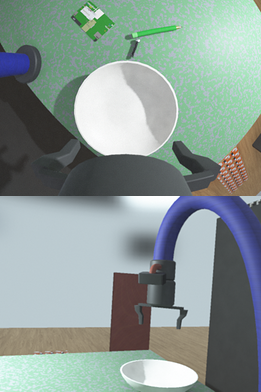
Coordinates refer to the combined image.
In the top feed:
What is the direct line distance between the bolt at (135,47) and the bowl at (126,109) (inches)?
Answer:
4.8
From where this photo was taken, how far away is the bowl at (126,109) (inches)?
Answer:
10.2
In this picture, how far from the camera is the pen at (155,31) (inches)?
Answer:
8.8
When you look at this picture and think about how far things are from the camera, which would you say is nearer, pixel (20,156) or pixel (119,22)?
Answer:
pixel (119,22)
